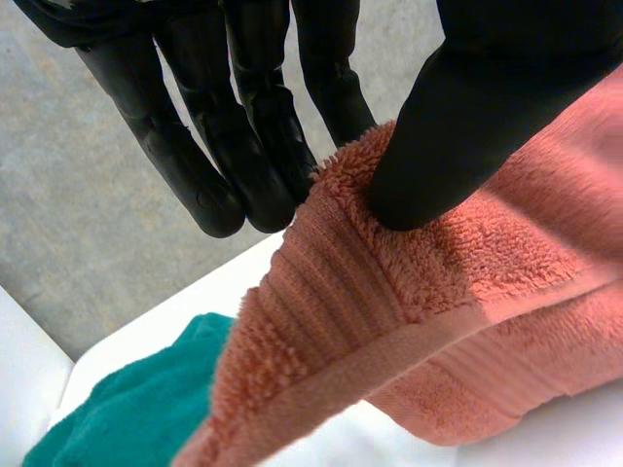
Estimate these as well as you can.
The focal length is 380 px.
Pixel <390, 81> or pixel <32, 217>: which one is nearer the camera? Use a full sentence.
In the comparison between pixel <390, 81> and pixel <32, 217>, the closer to the camera is pixel <32, 217>.
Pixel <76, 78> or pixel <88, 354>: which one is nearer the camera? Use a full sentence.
In the comparison between pixel <76, 78> and pixel <88, 354>, the closer to the camera is pixel <76, 78>.
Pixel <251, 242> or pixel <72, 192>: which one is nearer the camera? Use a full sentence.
In the comparison between pixel <251, 242> and pixel <72, 192>, the closer to the camera is pixel <72, 192>.
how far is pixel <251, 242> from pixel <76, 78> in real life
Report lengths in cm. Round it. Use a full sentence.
The Euclidean distance from pixel <76, 78> to pixel <251, 242> measures 42 cm.
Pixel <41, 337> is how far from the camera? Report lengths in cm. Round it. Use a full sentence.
Pixel <41, 337> lies at roughly 67 cm from the camera.
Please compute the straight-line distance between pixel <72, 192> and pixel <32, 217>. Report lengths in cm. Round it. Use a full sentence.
Taking depth into account, pixel <72, 192> and pixel <32, 217> are 8 cm apart.
